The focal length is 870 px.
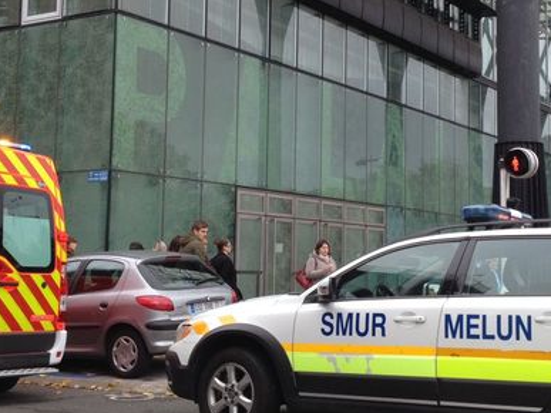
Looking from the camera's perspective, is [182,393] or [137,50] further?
[137,50]

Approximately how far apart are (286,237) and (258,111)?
3.02 m

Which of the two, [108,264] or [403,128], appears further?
[403,128]

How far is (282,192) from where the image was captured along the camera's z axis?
67.3 feet

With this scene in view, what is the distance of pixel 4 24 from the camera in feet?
62.3

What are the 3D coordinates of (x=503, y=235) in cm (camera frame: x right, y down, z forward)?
(162, 21, 611)

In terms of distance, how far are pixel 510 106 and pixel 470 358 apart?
7158mm

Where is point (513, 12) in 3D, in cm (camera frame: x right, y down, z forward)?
(342, -280, 1240)

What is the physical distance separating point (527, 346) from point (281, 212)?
14954mm

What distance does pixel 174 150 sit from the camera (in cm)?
1801

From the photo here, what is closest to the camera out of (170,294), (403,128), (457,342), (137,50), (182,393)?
(457,342)

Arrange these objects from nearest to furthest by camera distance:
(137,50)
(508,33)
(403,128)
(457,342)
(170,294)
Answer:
(457,342)
(170,294)
(508,33)
(137,50)
(403,128)

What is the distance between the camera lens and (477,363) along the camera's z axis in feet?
18.9

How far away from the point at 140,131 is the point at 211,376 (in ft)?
36.5

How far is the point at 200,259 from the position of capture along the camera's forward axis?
11.3 meters

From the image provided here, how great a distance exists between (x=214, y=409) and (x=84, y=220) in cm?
1087

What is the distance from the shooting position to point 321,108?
72.2 feet

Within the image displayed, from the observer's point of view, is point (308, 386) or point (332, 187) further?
point (332, 187)

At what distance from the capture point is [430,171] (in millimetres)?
26629

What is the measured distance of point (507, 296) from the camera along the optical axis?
19.0ft

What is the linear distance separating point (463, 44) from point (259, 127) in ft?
35.8

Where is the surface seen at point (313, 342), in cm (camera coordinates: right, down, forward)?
(29, 101, 645)

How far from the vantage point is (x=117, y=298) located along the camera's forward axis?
10571mm
